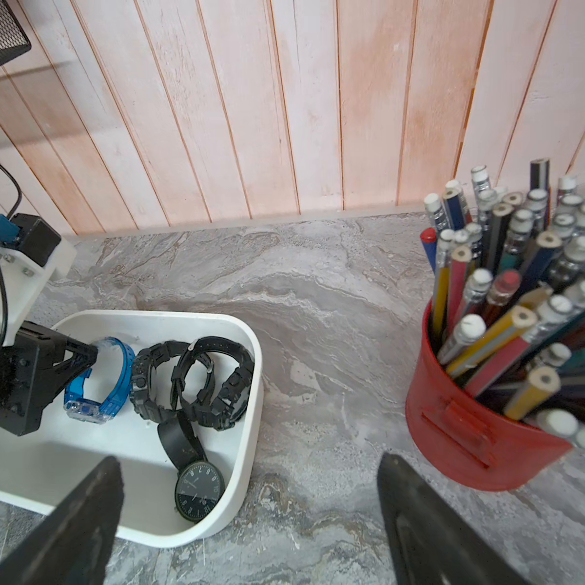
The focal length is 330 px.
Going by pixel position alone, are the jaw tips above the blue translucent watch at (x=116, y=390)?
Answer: No.
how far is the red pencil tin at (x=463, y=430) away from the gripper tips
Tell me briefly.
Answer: 0.148 m, roughly.
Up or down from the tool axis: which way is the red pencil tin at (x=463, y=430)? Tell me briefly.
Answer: Move the gripper down.
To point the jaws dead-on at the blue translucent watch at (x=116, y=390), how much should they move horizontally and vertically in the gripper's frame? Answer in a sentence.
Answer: It's 0.135 m to the left and 0.135 m down in the gripper's frame.
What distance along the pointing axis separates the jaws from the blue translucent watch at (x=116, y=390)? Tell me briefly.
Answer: I'd say 0.177 m.
